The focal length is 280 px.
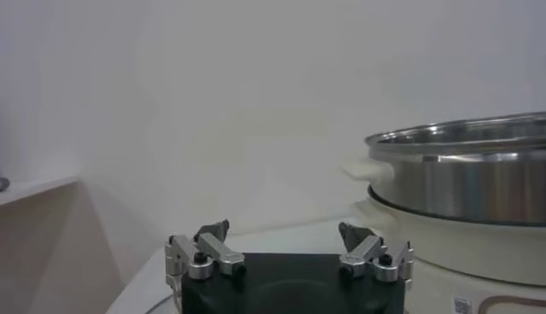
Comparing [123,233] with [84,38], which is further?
[123,233]

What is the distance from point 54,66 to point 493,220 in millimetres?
849

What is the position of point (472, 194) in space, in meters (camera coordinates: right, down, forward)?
(0.184, 0.030, 0.257)

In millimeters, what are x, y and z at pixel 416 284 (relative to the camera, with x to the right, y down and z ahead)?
(165, 141, 321)

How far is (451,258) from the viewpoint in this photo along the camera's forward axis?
0.28m

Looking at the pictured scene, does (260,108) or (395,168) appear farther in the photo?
(260,108)

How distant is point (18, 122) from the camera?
0.66 metres

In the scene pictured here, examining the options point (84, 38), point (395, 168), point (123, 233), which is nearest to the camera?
point (395, 168)

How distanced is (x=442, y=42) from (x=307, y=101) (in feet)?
1.17

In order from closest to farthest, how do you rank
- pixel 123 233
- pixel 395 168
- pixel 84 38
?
pixel 395 168 → pixel 84 38 → pixel 123 233

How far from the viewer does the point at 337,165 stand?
0.69 meters

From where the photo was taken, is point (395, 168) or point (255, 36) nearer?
point (395, 168)

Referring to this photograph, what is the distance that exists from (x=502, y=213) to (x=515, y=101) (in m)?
0.64

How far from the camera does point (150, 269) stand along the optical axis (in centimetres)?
59.5

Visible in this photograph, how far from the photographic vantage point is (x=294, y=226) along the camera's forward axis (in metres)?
0.71

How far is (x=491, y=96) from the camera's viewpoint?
0.69 meters

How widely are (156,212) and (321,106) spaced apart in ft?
1.58

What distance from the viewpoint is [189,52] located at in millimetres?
644

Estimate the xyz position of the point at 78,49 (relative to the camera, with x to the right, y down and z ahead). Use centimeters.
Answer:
(-44.4, -25.7, 63.8)

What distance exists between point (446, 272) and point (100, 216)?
29.03 inches

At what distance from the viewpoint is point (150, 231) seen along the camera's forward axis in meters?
0.71

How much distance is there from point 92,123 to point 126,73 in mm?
144

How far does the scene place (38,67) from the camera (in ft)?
2.11
